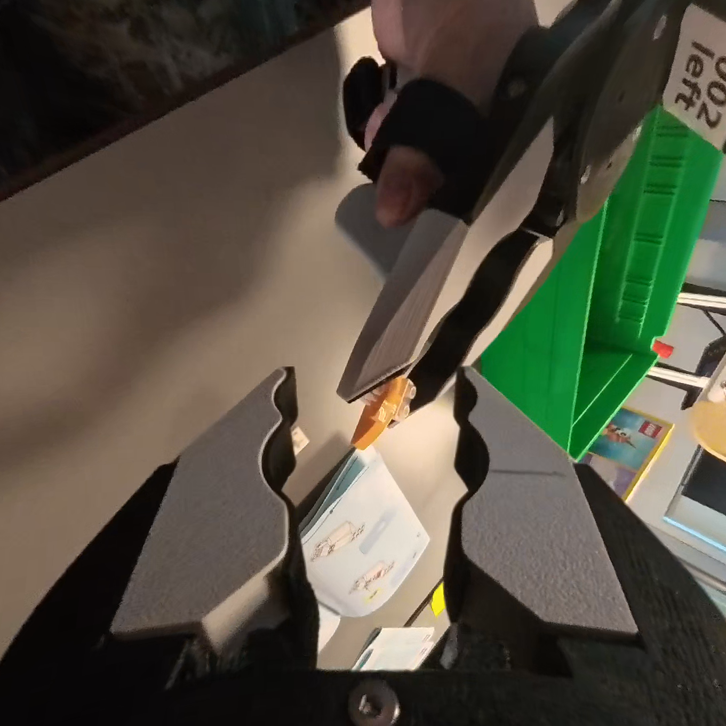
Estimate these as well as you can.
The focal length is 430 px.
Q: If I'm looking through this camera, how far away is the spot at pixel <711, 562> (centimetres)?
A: 421.4
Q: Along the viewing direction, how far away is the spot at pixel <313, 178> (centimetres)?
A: 23.5
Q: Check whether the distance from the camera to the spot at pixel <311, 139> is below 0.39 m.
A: yep
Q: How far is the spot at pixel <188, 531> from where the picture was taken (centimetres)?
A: 7.5
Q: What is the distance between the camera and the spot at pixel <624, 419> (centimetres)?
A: 54.4
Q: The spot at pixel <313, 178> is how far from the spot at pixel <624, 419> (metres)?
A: 0.509
